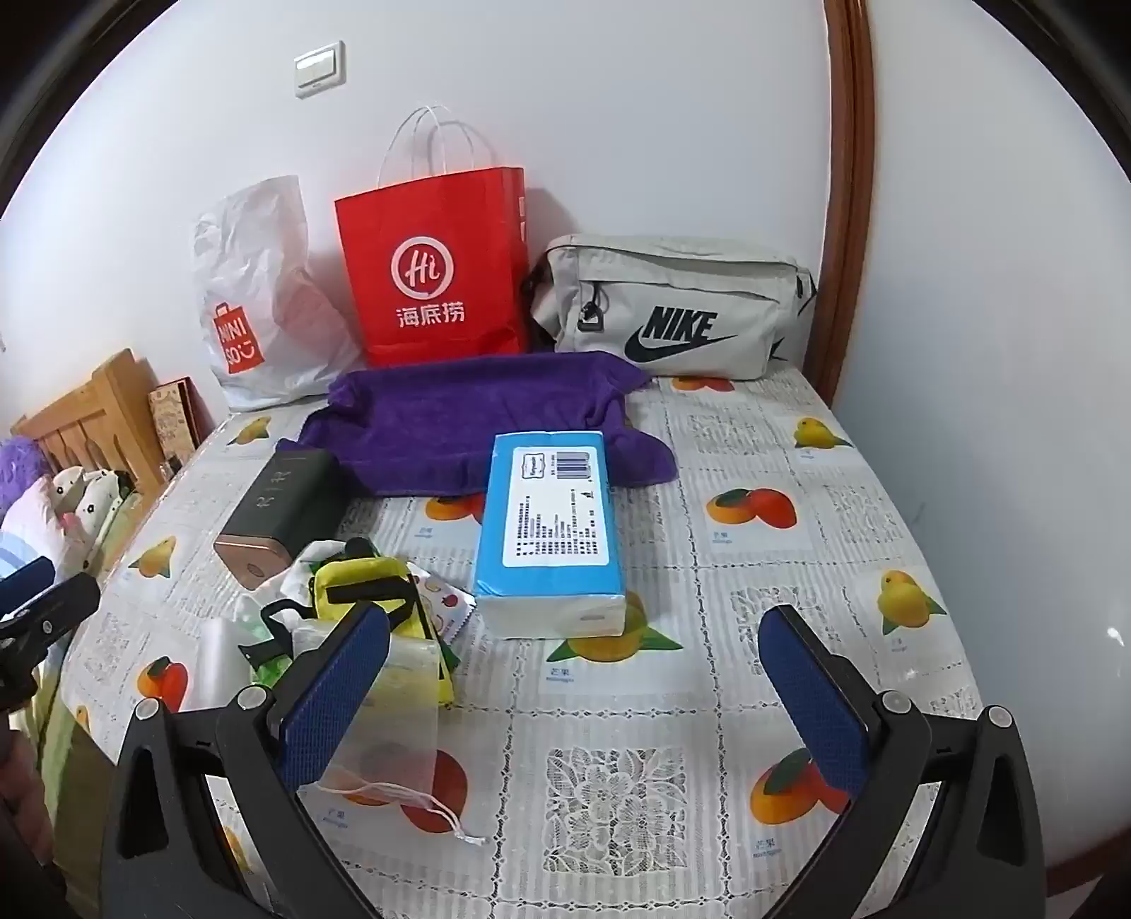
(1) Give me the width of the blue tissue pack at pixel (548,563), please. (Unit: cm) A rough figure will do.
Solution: 9 cm
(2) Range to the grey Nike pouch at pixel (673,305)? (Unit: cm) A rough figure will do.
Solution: 49 cm
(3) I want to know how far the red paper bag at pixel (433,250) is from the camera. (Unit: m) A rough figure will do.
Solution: 0.46 m
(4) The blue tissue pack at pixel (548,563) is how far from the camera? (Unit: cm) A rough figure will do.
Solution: 26 cm
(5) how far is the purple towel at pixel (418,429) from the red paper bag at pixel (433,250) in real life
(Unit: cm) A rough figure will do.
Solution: 23 cm
